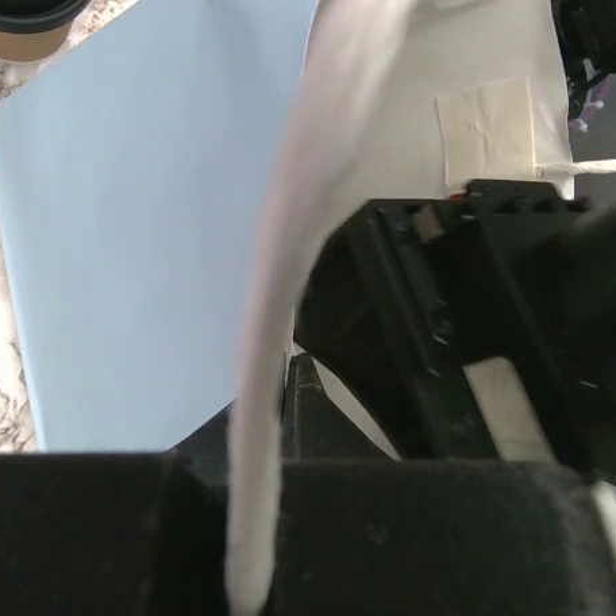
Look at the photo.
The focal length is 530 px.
(1) left shift needed to align gripper with the takeout coffee?
[a] No [b] Yes
Solution: b
(2) In the approach direction, what's the distance between the fingertips and the takeout coffee?
[a] 18.6 cm [b] 36.9 cm [c] 73.5 cm [d] 9.3 cm
Solution: a
